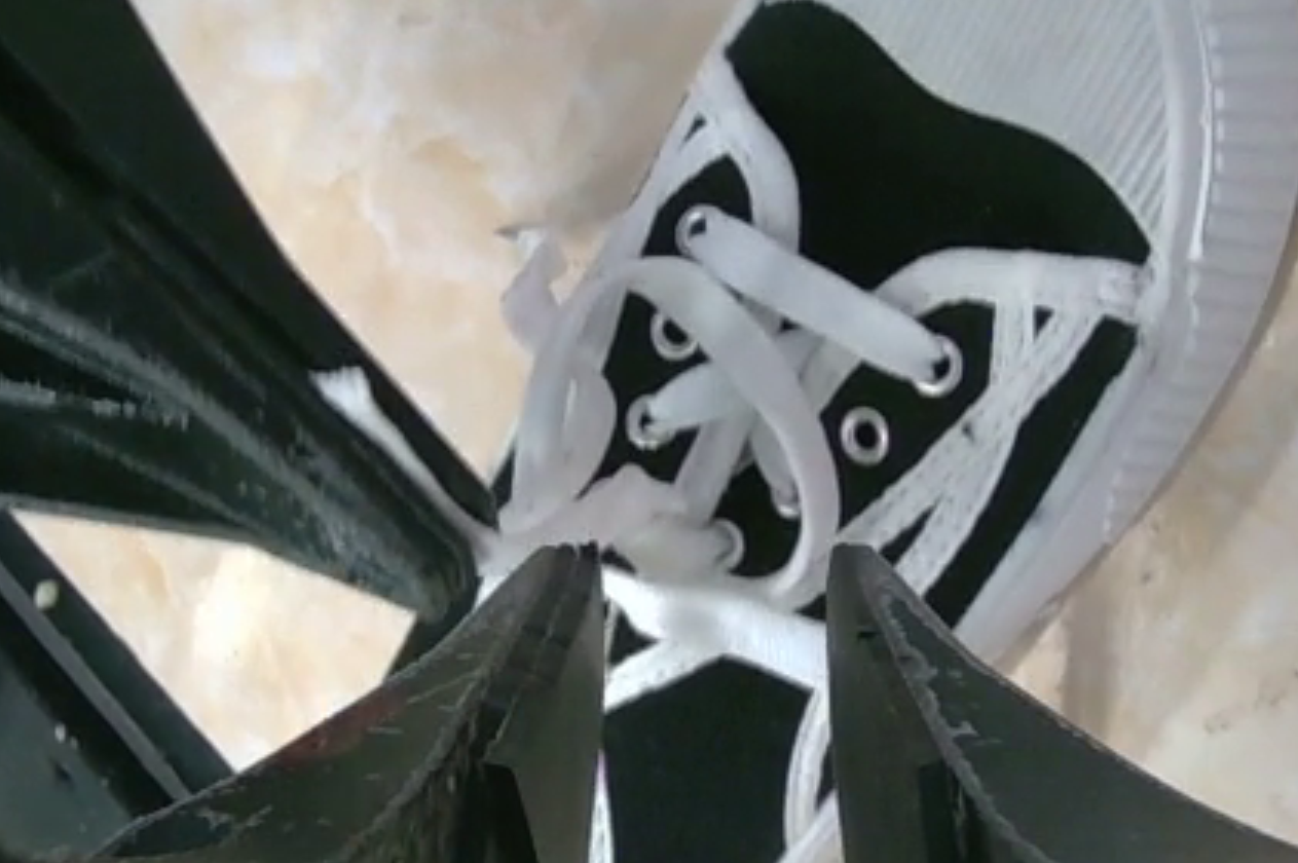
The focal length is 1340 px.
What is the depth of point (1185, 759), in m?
0.225
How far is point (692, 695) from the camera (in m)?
0.206
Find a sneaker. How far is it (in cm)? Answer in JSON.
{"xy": [889, 346], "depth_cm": 19.5}
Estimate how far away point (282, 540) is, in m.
0.161
